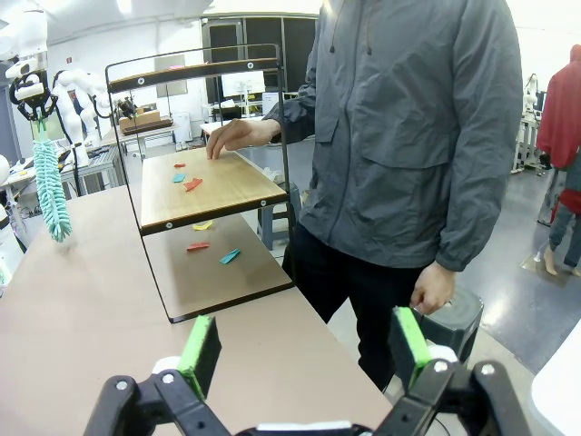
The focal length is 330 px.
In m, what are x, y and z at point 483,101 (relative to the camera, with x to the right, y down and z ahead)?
(0.256, -0.167, 0.362)

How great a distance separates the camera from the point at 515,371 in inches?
44.11

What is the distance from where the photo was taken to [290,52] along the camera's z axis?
256.47 inches

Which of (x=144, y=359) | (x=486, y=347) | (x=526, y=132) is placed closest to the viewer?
(x=144, y=359)

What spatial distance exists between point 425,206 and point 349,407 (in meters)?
0.33

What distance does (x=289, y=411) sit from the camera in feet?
1.05

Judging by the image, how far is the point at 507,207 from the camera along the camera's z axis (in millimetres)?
2630

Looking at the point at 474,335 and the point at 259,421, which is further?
the point at 474,335

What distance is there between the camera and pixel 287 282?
1.755 ft

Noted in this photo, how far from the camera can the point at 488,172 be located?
1.256 feet

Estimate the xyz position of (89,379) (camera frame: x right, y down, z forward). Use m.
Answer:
(-0.273, 0.206, 0.348)

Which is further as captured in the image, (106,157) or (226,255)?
(106,157)

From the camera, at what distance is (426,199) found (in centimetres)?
49.6

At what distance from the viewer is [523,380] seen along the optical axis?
106.1cm

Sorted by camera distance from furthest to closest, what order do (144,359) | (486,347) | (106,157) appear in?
1. (106,157)
2. (486,347)
3. (144,359)

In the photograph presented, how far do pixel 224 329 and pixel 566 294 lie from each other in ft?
6.83

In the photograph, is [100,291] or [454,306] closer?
[100,291]

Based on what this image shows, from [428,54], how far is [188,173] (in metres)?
0.44

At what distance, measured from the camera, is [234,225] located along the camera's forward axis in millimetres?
737

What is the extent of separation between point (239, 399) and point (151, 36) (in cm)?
632.9

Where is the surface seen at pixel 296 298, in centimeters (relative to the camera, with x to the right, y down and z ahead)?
(0.7, 11.2, 49.9)

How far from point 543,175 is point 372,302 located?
14.031 ft

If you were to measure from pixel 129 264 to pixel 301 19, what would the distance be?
7324mm
